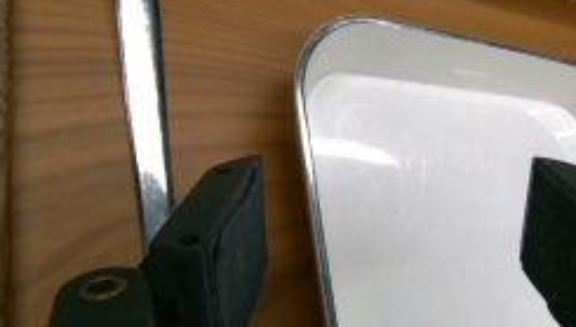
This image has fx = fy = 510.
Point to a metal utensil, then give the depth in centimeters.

(139,90), 13.2 cm

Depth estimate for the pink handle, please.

I don't see the pink handle anywhere in the frame.

